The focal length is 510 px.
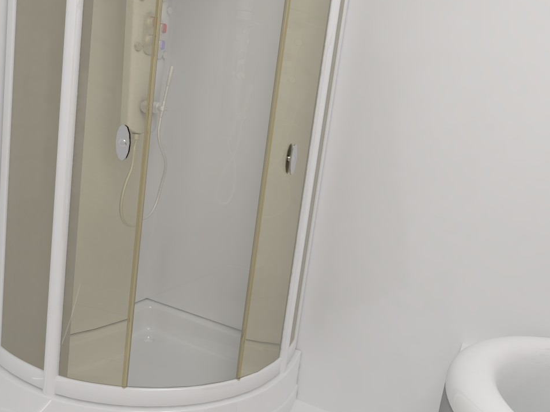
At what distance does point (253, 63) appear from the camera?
7.42 feet

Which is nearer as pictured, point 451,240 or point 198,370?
point 451,240

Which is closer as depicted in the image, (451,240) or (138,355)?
(451,240)

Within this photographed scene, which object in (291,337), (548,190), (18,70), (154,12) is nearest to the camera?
(154,12)

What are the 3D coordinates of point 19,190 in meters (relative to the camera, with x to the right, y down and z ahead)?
(-0.86, -0.05, 1.72)

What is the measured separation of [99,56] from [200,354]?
1.47 metres

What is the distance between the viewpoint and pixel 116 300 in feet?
5.45

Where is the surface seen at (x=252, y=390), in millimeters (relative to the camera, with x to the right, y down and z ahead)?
(-85, 697, 1931)

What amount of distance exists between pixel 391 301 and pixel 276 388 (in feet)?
1.92

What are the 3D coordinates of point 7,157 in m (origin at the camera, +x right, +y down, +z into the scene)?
(-0.91, -0.16, 1.75)

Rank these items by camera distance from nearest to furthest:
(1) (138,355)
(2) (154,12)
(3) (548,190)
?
(2) (154,12), (3) (548,190), (1) (138,355)

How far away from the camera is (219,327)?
2441mm

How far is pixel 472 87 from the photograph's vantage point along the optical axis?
189 centimetres

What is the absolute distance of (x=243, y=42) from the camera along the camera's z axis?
7.46 ft

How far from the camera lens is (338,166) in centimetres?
215

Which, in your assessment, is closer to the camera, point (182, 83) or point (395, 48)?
point (395, 48)

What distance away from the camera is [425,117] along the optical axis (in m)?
1.98

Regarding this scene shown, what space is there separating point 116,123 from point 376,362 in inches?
56.2

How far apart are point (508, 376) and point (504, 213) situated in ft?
1.98

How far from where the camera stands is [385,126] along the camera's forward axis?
80.6 inches

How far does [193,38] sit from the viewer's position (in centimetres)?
238

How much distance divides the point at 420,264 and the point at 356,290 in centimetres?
30

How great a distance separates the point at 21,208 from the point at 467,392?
4.87ft
